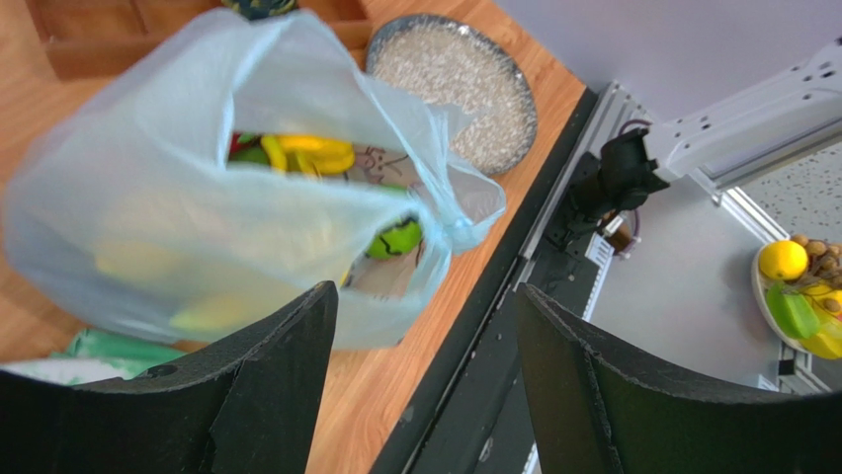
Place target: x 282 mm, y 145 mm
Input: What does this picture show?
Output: It shows a wrist or gripper camera's view of two dark gripper fingers near a translucent plastic bag with yellow and green items inside, on a wooden tabletop.
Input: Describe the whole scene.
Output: A pale, see-through plastic bag holding colourful items sits on a wooden table, with a brown tray and a round grey item behind it. Two dark gripper fingers reach in from the bottom of the view. To the right, past the table's edge, are metal framing, a dark mechanical part and a bowl of yellow, green and brown items.
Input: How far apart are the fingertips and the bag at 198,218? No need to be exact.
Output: Measured from the fingertips, the bag at 198,218 is 19 centimeters away.
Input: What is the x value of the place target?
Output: The x value of the place target is 282 mm.
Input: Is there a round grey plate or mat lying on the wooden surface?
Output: Yes, a round, speckled grey item is on the wooden surface.
